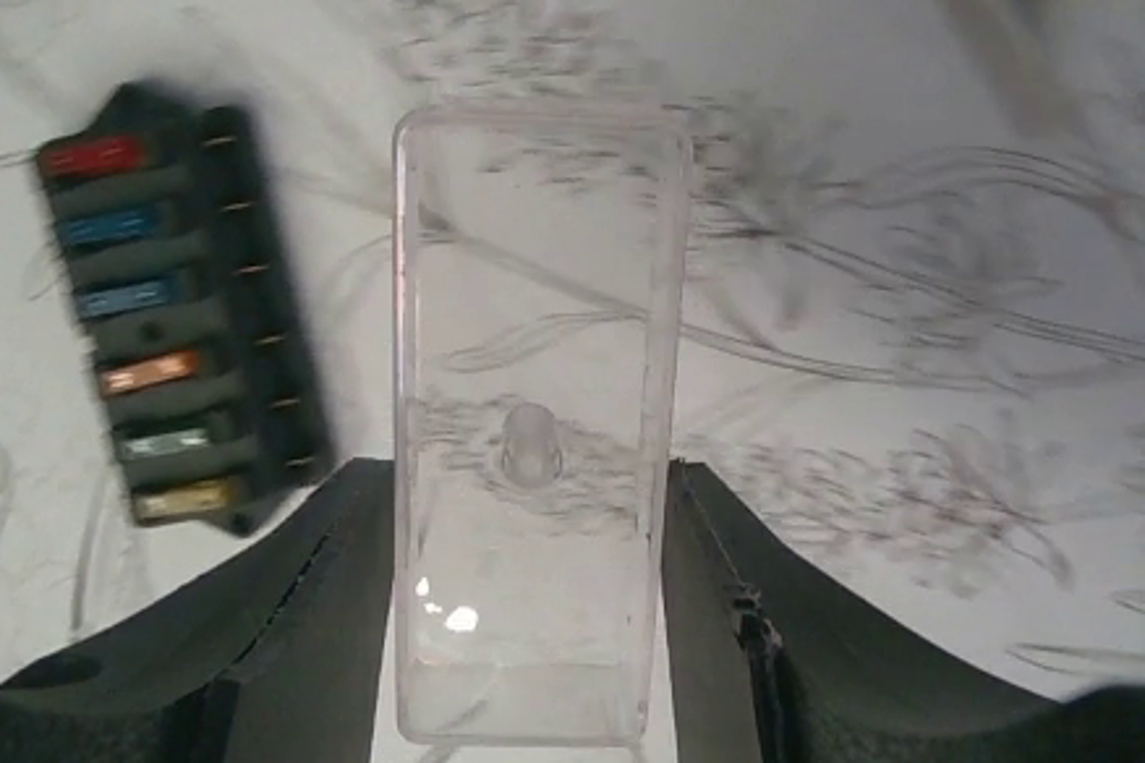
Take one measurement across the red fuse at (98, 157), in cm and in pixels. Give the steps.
Actual size ≈ 2.3 cm
Edges: (42, 167), (146, 149)
Size in the image = √((146 - 42)² + (167 - 149)²) = 106 px
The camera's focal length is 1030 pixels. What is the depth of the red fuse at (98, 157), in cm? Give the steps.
Depth = focal length × actual size / size in the image = 1030 × 2.3 / 106 = 22.3 cm
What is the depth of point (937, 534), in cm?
25.6
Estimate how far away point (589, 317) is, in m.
0.142
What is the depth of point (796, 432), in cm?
25.3
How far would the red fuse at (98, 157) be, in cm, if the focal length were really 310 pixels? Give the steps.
Depth = focal length × actual size / size in the image = 310 × 2.3 / 106 = 6.7 cm
